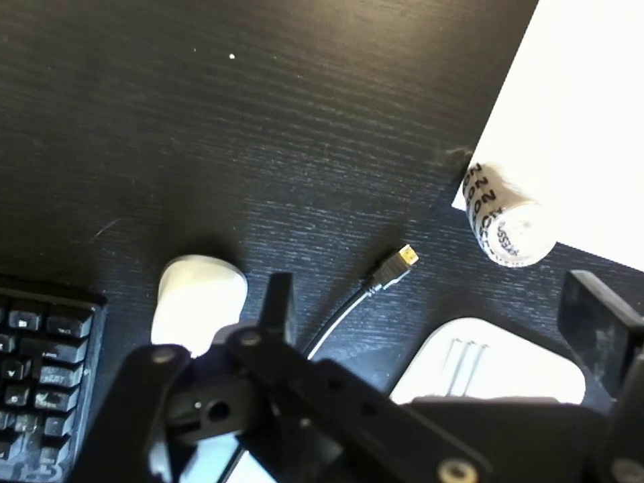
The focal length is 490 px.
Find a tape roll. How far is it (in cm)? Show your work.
Pixel: (512, 222)
Edge pixels: (462, 192), (547, 253)
Size in pixels = sqrt((547 - 462)^2 + (253 - 192)^2) = 105 px
Real size: about 7.3 cm
Depth = focal length * real size / size in pixels = 490 * 7.3 / 105 = 34.1 cm
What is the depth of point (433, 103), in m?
0.364
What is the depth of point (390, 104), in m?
0.359
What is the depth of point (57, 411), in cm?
37.1
